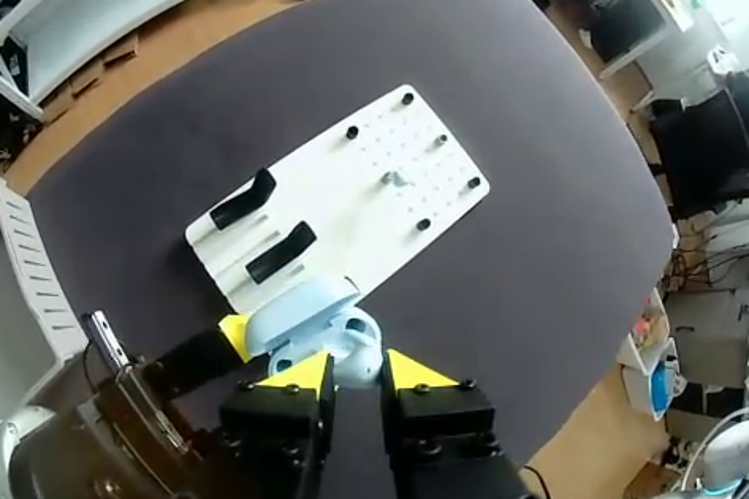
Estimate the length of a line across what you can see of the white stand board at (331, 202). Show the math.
True size ≈ 15.8 cm
Opposite edges: (295, 151), (385, 279)
Apparent size = √((385 − 295)² + (279 − 151)²) = 156 px
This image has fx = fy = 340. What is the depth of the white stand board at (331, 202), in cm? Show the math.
Distance = focal length × true size / apparent size = 340 × 15.8 / 156 = 34.4 cm
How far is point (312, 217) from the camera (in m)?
0.323
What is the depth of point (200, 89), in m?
0.325
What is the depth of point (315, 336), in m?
0.127
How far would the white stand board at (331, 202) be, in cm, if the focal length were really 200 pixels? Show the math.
Distance = focal length × true size / apparent size = 200 × 15.8 / 156 = 20.3 cm
